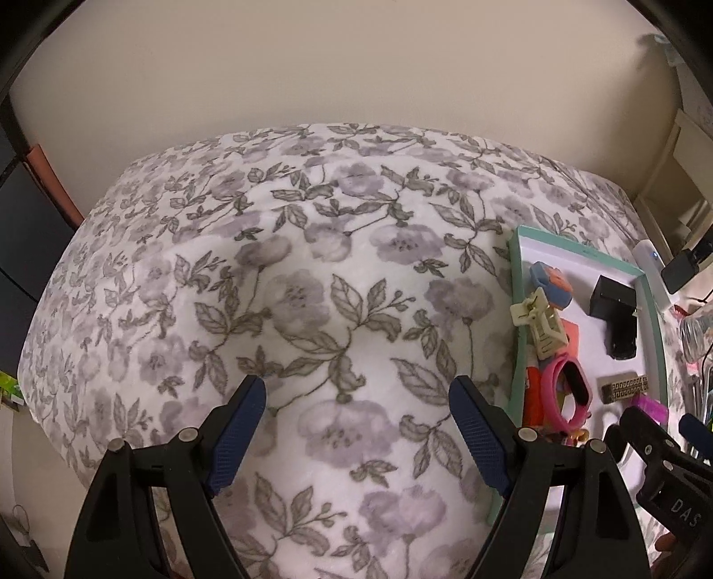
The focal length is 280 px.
> How far is the spot at pixel (441, 155) located from the spot at pixel (524, 319), in cm? A rough figure will do. Leave out the unit.
29
> What's the distance between the spot at pixel (420, 507) and the spot at pixel (280, 97), in cm? A rough figure will do. Leave out the unit.
63
> Tell me the distance from the camera to the spot at pixel (524, 319). Answer in cm. A rough figure will do. Leave out the unit.
19
> The spot at pixel (377, 484) further away than the spot at pixel (306, 422)? (Y/N)
N
> Depth estimate for the spot at pixel (280, 97), please. Answer in cm. A rough figure will do. Leave out the unit.
42
> Judging by depth only, is the spot at pixel (441, 155) nearer to the viewer than the spot at pixel (316, 513)? (Y/N)
N
> Between the spot at pixel (316, 513) and the spot at pixel (306, 422), how far is it, in cm? A rough figure will do. Leave out the unit.
8
